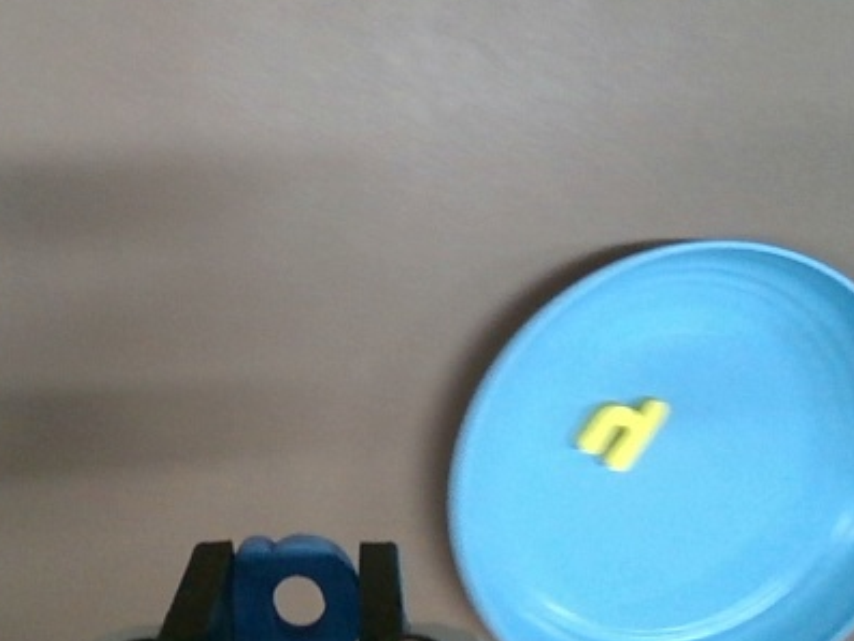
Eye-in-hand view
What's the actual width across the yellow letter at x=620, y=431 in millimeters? About 26 mm.
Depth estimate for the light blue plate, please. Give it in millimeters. About 345 mm.
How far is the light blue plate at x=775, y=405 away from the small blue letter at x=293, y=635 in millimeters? About 269 mm.
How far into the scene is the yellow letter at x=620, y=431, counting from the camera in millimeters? About 337 mm.
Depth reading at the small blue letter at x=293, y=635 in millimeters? About 152 mm.
